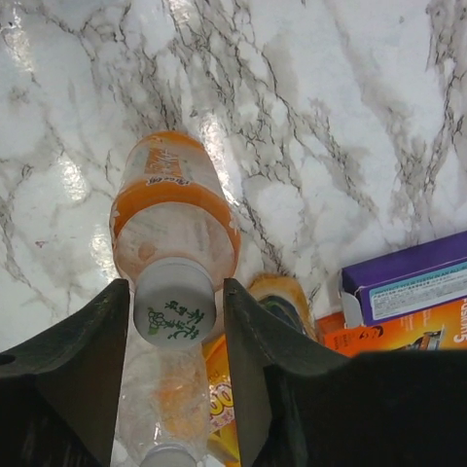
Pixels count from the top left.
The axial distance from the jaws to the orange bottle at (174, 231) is 2 centimeters.
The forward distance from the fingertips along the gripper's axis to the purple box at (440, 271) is 12 centimeters.
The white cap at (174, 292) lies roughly 2 centimeters from the fingertips.
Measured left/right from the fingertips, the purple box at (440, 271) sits 24 centimeters right.
